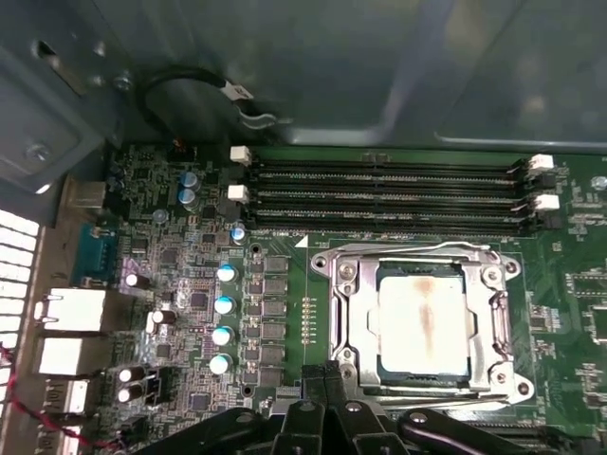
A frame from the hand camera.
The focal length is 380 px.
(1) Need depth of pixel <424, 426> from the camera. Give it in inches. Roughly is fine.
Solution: 4in
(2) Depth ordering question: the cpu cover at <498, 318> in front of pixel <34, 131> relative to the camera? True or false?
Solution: false
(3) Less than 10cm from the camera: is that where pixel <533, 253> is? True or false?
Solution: false
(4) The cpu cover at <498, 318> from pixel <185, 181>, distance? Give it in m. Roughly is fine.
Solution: 0.16m
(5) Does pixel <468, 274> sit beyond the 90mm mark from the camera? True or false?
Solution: true
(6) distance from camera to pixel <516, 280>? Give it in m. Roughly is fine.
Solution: 0.18m
